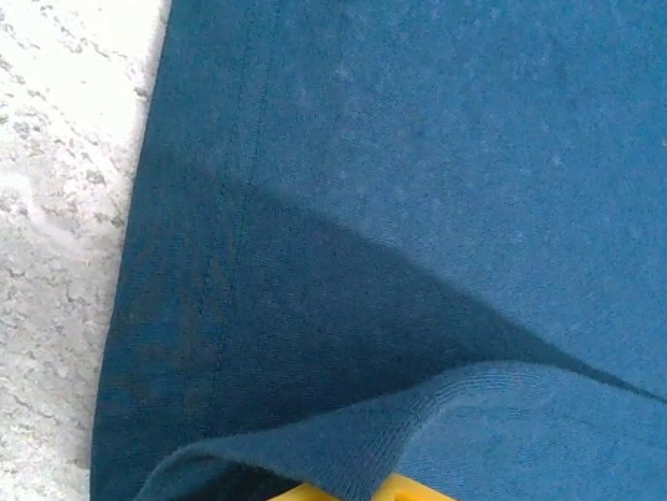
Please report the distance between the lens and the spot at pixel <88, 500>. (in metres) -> approximately 0.125 metres
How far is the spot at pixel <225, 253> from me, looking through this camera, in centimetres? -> approximately 13.9 centimetres
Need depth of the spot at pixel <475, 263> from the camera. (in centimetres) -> approximately 17.0 centimetres
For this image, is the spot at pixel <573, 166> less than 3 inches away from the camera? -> no
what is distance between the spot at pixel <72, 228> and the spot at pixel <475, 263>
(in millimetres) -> approximately 108 millimetres
